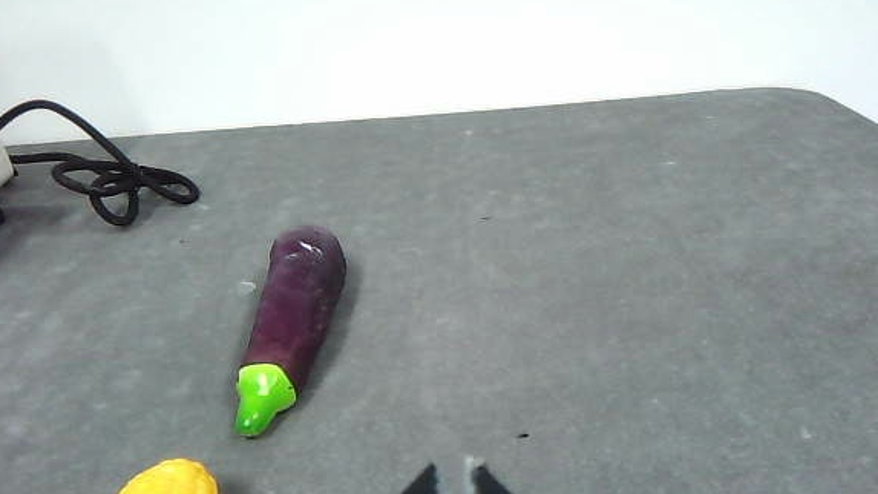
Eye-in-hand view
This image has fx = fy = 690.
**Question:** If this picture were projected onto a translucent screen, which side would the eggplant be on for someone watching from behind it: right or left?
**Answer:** right

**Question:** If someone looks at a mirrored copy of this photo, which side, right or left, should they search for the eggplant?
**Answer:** right

